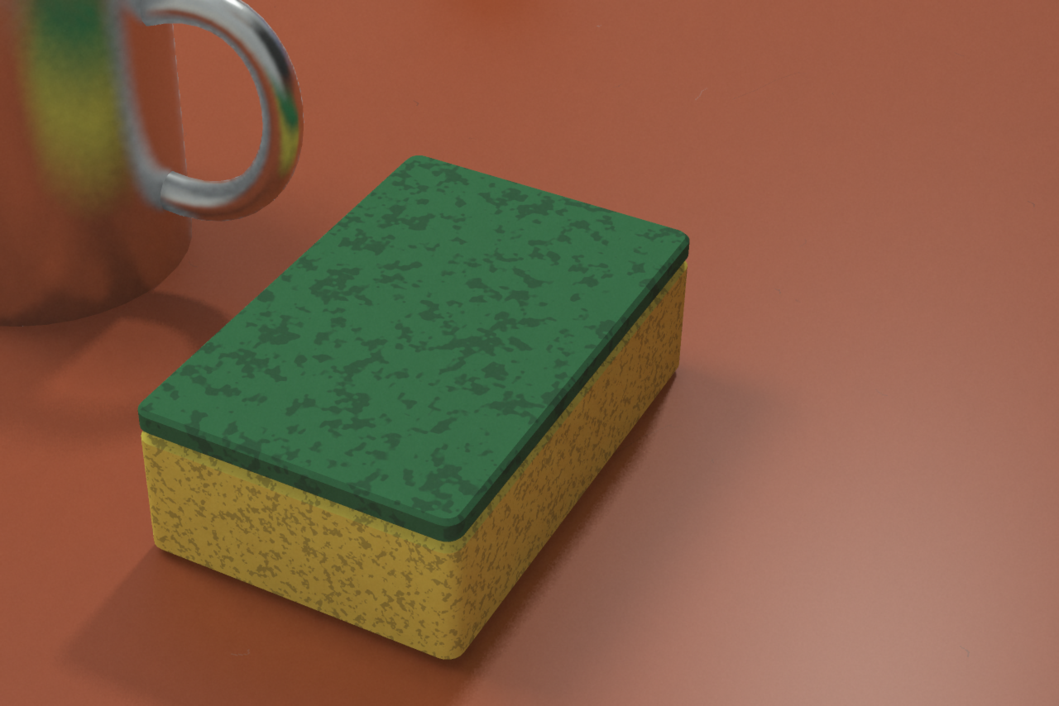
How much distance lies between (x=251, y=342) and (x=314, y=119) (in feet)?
0.538

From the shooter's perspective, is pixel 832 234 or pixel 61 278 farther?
pixel 832 234

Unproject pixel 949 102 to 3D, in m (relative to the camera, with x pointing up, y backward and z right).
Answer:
(0.074, -0.581, 0.124)

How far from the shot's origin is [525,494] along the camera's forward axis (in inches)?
15.73

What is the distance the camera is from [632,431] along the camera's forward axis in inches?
17.88

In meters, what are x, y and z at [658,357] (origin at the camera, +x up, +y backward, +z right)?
(-0.001, -0.454, 0.030)

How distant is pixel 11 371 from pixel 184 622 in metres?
0.098

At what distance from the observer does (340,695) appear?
1.268 feet

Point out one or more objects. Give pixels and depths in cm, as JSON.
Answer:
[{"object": "mug", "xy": [118, 148], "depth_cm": 46.6}]

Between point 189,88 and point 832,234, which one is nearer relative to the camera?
point 832,234

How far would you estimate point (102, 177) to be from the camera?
1.529 ft

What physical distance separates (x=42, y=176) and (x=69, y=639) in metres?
0.118

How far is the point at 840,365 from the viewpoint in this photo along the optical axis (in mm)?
476

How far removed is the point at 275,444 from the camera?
1.270 ft

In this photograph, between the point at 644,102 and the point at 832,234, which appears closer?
the point at 832,234

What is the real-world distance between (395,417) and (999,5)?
321 mm

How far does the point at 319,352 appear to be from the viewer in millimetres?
411

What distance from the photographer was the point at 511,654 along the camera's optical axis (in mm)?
396
